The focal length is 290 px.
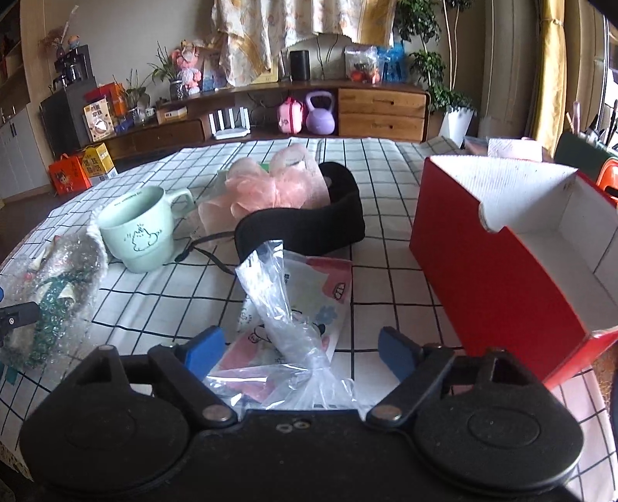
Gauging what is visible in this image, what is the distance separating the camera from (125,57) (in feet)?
4.71

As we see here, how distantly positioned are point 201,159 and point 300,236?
1.280ft

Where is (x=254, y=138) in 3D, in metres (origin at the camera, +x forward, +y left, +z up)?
(1.585, 0.291, 0.739)

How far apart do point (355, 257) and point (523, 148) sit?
30.5cm

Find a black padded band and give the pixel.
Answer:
(309, 228)

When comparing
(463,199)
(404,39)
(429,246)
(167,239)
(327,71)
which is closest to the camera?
(463,199)

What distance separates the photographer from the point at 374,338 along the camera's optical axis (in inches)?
8.36

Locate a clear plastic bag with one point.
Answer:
[280, 316]

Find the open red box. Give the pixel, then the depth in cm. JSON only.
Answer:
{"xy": [502, 263], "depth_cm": 14.8}

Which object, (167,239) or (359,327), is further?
(167,239)

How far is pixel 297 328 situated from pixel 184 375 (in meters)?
0.10

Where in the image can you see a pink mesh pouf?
(270, 189)

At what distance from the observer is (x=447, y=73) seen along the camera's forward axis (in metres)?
1.24

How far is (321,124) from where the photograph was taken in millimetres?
1457

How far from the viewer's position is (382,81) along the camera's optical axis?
4.670 ft

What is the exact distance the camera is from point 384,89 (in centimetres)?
127.4

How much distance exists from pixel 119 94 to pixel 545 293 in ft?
8.19

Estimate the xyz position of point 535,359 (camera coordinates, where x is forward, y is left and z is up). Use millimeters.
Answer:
(115, -130, -54)

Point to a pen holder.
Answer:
(587, 151)

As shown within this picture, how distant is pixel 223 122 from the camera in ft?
5.35

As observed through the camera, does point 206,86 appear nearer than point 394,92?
No

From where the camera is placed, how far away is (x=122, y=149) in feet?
5.39

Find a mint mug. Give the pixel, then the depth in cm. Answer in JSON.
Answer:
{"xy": [135, 235], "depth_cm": 24.4}
